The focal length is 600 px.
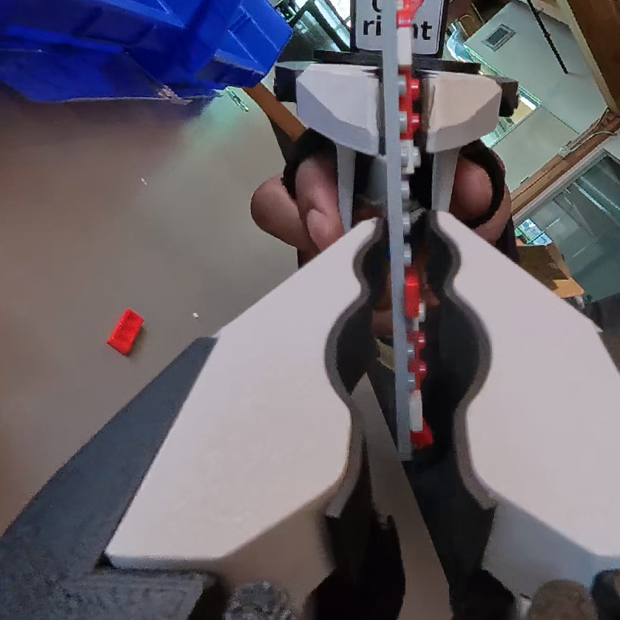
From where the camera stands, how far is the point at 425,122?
0.142 m

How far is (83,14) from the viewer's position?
13.06 inches

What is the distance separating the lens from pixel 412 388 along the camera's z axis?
0.136 metres

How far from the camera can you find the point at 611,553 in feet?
0.199

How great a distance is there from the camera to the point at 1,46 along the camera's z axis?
32.7cm

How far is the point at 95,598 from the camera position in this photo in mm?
67

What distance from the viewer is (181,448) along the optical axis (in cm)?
8.1

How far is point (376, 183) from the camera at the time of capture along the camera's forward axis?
20.6 centimetres

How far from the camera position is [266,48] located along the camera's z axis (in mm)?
659
